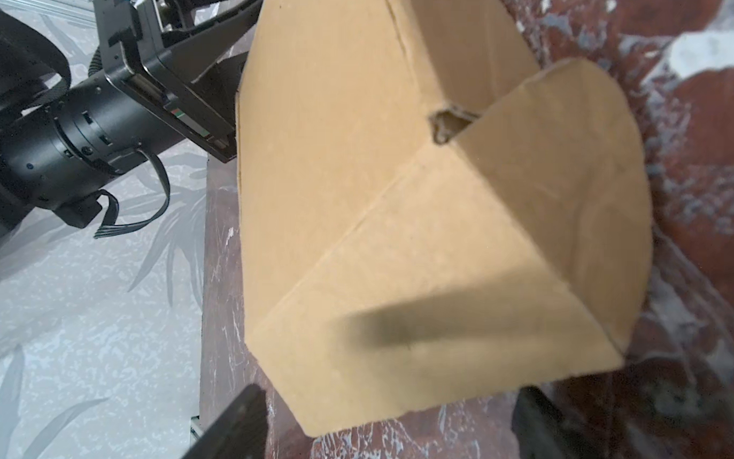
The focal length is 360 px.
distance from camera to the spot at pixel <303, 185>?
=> 12.2 cm.
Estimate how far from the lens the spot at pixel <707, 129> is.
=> 7.0 cm.
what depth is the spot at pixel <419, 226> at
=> 7.7 cm.
